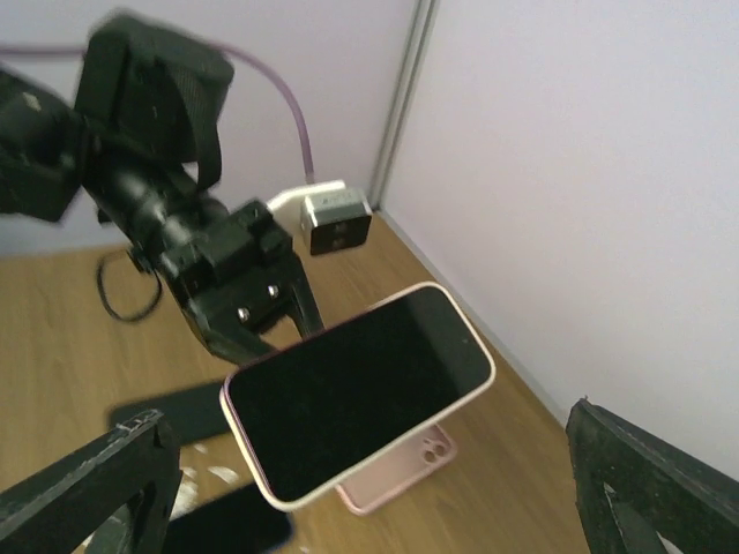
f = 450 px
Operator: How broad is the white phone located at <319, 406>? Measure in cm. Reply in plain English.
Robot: To grasp the white phone located at <319, 406>, the gripper must open about 7.1 centimeters.
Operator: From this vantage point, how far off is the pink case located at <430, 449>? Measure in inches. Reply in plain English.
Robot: The pink case located at <430, 449> is at a depth of 21.4 inches.
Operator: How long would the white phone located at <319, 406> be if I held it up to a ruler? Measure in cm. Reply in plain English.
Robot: The longest side of the white phone located at <319, 406> is approximately 15.0 centimeters.
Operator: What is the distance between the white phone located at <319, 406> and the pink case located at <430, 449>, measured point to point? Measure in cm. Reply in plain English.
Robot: The segment joining the white phone located at <319, 406> and the pink case located at <430, 449> has a length of 35.5 centimeters.
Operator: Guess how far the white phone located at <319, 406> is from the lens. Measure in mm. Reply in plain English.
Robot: The camera sees the white phone located at <319, 406> at a depth of 231 millimeters.
